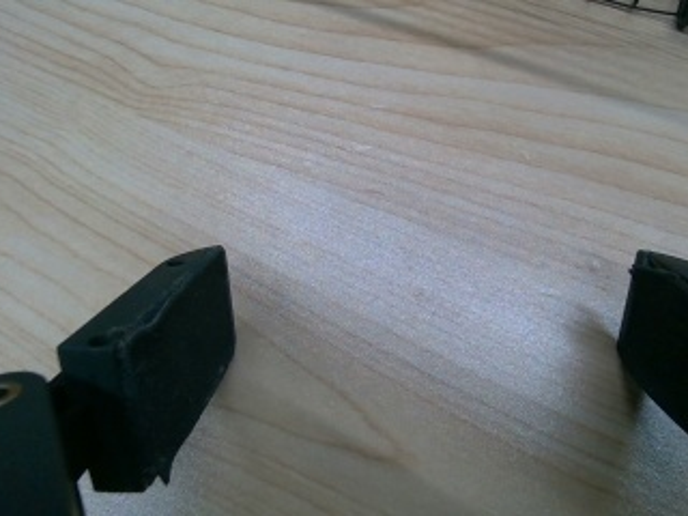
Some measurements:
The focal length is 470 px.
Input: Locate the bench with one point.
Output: <383, 162>
